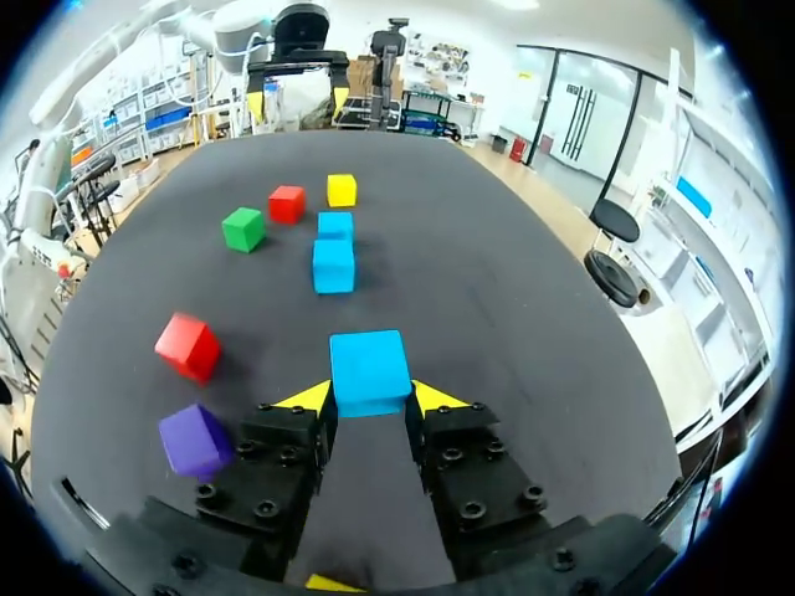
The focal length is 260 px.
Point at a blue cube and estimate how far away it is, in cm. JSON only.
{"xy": [370, 379], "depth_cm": 9.0}
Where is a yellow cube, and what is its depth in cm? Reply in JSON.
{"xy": [340, 183], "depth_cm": 28.4}
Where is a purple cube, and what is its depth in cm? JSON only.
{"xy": [196, 446], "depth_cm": 8.5}
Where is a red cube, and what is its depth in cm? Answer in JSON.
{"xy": [288, 199], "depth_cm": 24.7}
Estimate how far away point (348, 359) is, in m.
0.10
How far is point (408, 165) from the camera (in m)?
0.42
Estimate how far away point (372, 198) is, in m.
0.32
